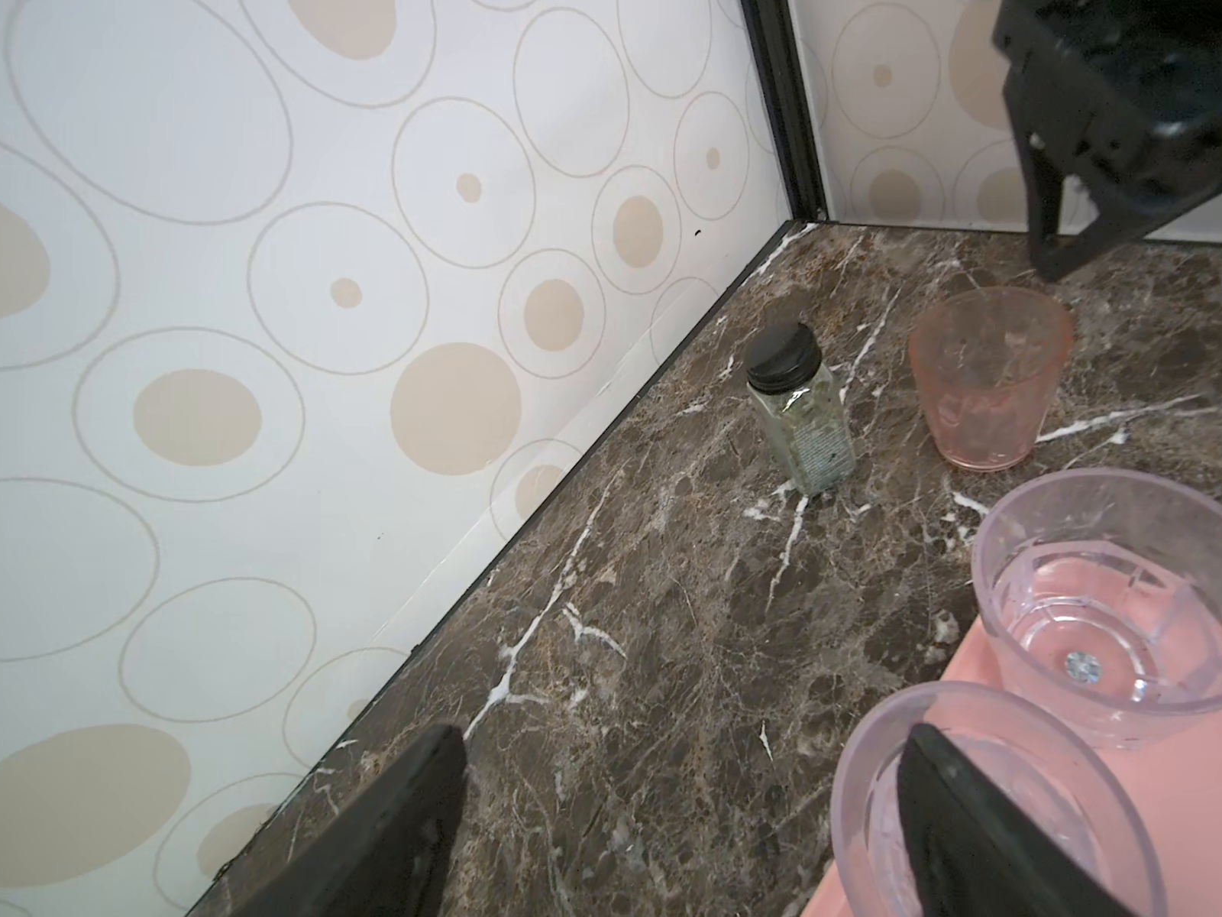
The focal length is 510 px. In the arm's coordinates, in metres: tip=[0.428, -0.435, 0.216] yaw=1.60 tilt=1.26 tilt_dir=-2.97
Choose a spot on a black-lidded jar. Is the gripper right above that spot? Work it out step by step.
Black-lidded jar: at (800, 412)
Where the gripper would land: (857, 886)
Gap right in the image ≈ 0.029 m (as if seen from straight overhead; perspective puts the point's pixel left of the landing spot)
Gap up in the image ≈ 0.193 m
Image right, in the arm's axes = (cos(yaw), sin(yaw)) = (cos(1.60), sin(1.60)) = (-0.029, 1.000)
Image up, in the arm's axes = (-sin(yaw), cos(yaw)) = (-1.000, -0.029)
Move = gap right * image right + gap up * image up = 0.029 * (-0.029, 1.000) + 0.193 * (-1.000, -0.029) = (-0.194, 0.023) m
Goal = tip + move = (0.428, -0.435) + (-0.194, 0.023) = (0.234, -0.412) m
Distance to move = sqrt((-0.194)^2 + 0.023^2) = 0.195 m
Lined up (within 0.02 m)? 0.195 >= 0.02, so no
